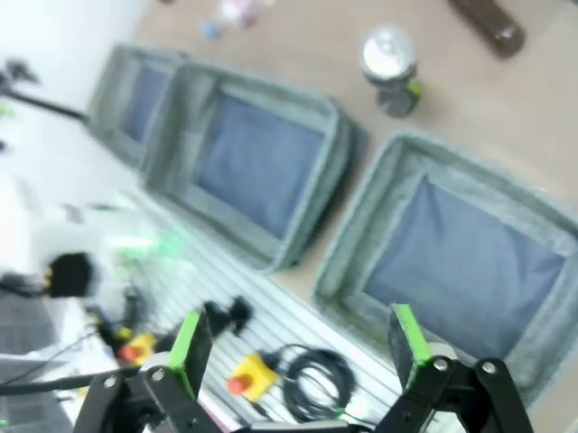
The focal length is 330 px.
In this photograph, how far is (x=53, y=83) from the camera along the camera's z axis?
33.36 inches

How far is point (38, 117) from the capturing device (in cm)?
89.2

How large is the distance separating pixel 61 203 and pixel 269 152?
1.236 meters

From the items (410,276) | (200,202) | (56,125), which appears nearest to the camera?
(410,276)

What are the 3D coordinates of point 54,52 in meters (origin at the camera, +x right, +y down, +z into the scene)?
(-0.766, -0.554, 0.774)

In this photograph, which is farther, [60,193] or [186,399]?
[60,193]

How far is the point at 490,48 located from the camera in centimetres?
33.8

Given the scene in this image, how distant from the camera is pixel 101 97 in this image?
0.647 m

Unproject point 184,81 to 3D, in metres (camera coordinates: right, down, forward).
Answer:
(-0.166, -0.223, 0.471)

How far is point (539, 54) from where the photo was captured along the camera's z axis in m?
0.303

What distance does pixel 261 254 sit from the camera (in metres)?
0.442

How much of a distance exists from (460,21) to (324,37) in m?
0.212

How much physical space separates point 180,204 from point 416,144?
14.01 inches

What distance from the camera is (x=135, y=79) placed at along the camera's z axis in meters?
0.682

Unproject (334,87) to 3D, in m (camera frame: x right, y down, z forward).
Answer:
(0.065, -0.198, 0.451)

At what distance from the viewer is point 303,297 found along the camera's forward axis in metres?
0.456

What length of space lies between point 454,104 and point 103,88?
720 mm

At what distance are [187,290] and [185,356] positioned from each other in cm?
70.8

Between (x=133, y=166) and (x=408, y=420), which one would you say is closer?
(x=408, y=420)

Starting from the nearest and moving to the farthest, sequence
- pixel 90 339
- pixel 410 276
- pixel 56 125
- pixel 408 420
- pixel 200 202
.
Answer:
pixel 408 420 < pixel 410 276 < pixel 200 202 < pixel 90 339 < pixel 56 125

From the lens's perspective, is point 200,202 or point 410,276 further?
point 200,202

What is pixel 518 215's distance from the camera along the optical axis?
0.310 m

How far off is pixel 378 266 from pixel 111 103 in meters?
0.697
